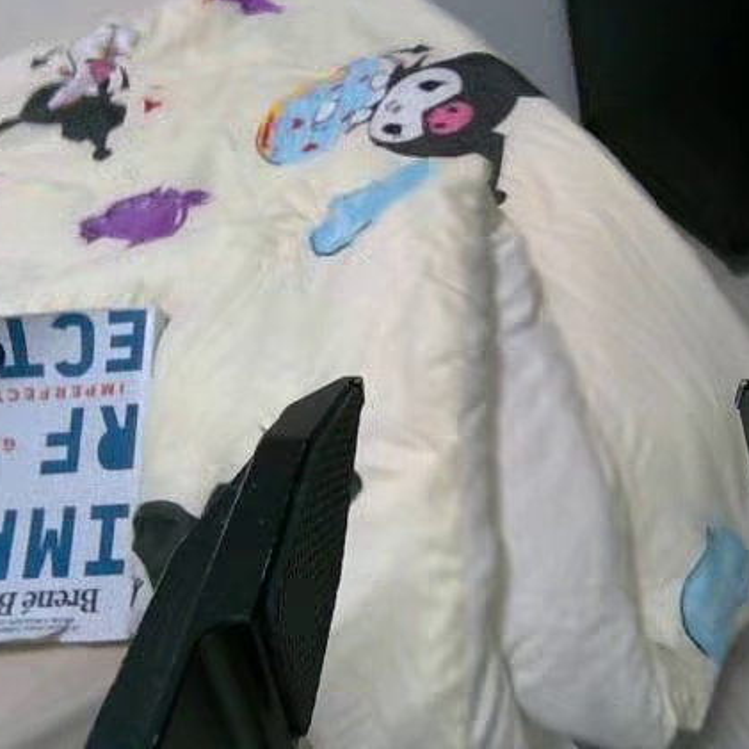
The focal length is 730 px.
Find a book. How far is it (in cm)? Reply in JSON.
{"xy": [32, 447], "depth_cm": 44.4}
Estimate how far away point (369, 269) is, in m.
0.387
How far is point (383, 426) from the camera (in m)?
0.349
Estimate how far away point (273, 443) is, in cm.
8.7
